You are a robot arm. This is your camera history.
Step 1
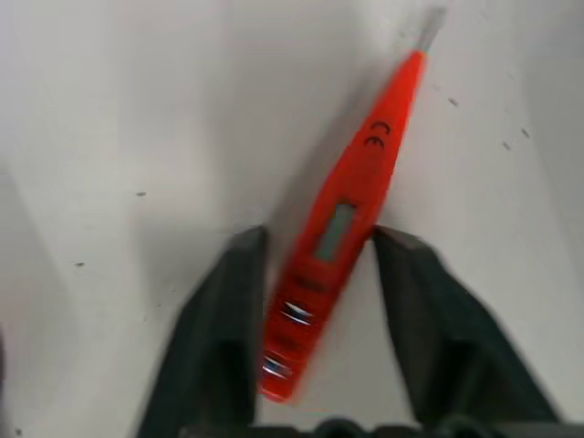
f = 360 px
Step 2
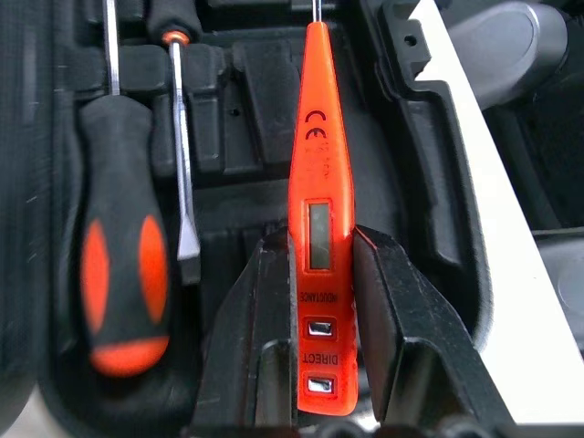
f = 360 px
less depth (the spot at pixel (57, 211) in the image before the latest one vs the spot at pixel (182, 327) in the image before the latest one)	spot at pixel (182, 327) in the image before the latest one
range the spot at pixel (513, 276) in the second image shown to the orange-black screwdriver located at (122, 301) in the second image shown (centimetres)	14.4
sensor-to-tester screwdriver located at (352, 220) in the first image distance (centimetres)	10.1
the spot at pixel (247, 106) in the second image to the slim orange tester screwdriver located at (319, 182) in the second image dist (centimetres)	5.7
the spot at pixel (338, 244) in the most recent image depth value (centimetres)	8.9
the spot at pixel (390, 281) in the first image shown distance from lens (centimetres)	9.5
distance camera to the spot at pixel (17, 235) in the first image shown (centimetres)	9.6
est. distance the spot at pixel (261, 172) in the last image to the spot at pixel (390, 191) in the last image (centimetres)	5.1
